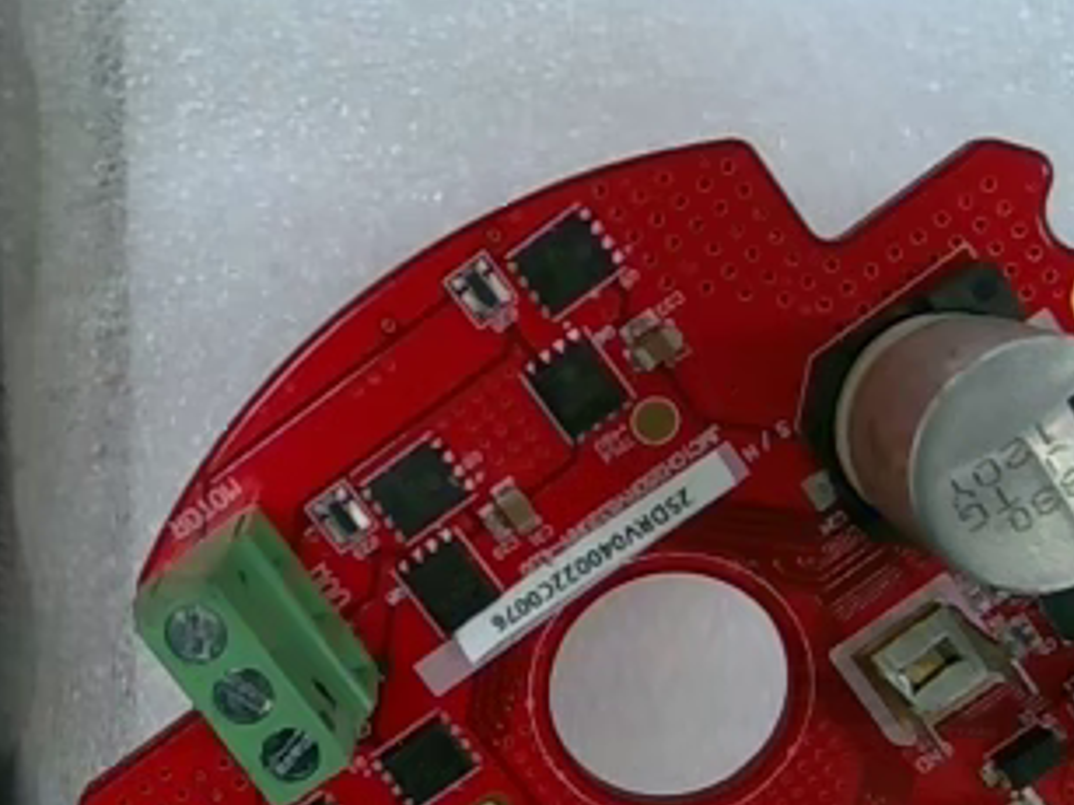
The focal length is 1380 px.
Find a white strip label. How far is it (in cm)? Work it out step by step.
Location: (673, 505)
Edge pixels: (455, 654), (735, 457)
Size in pixels = √((735 − 455)² + (654 − 457)²) = 342 px
True size ≈ 2.6 cm
Depth = focal length × true size / size in pixels = 1380 × 2.6 / 342 = 10.5 cm
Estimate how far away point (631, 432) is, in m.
0.104
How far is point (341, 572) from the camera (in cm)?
10.5
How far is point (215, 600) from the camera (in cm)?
9.8
